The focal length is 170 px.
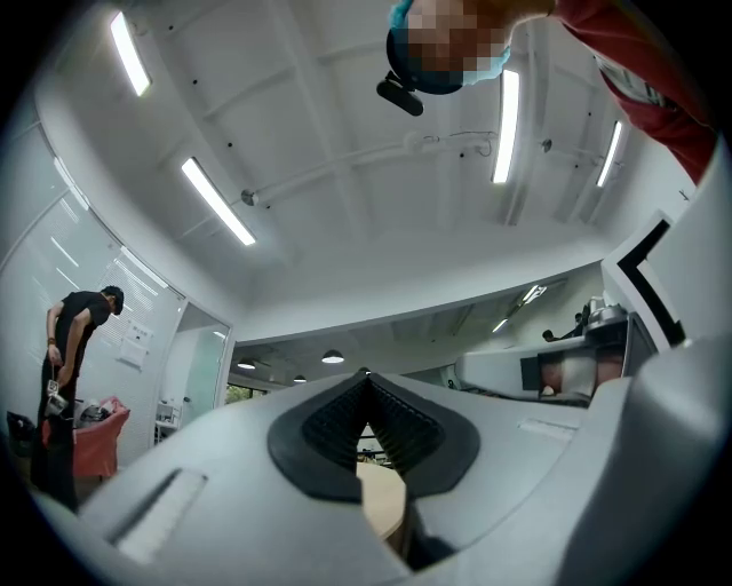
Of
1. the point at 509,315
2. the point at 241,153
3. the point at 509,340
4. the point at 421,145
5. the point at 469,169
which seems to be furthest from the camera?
the point at 509,340

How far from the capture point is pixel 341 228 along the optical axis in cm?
299.9

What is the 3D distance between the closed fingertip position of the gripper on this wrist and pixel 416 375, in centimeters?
792.6

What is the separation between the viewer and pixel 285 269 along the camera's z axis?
11.311 ft

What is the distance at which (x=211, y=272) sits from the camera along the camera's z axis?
243.2cm

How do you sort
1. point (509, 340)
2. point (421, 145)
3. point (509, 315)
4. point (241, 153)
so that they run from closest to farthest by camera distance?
1. point (421, 145)
2. point (241, 153)
3. point (509, 315)
4. point (509, 340)

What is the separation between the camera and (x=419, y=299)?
2353 mm

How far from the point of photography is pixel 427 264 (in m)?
2.639

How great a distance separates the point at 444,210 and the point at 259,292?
3954mm

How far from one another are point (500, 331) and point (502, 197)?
6375 millimetres

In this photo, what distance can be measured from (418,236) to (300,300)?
2.412 m

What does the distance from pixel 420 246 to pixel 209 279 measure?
371.8 centimetres

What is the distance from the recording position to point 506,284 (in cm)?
211.9

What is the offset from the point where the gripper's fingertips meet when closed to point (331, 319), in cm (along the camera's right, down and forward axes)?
(-51.0, 37.8, 239.7)

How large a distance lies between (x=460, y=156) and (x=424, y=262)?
178.3cm

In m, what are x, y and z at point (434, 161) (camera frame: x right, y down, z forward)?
(1.044, -1.954, 2.155)

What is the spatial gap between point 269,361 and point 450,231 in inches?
276.65

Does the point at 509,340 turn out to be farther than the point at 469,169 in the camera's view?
Yes

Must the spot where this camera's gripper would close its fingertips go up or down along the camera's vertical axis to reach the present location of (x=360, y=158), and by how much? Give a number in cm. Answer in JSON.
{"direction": "up", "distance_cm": 190.9}

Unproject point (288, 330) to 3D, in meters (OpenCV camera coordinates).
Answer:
(-1.214, 0.629, 2.586)

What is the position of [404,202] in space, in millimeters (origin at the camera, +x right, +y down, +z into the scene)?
(665, -1506, 2697)

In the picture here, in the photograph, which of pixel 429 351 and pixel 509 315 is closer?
pixel 509 315

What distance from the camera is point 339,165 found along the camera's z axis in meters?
2.107

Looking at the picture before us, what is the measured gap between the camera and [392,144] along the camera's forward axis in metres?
1.350

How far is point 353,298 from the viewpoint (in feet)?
8.601

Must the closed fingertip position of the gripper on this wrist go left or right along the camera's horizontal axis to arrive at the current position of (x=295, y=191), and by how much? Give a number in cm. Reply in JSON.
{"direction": "left", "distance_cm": 107.3}

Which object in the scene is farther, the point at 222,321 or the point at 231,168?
the point at 222,321
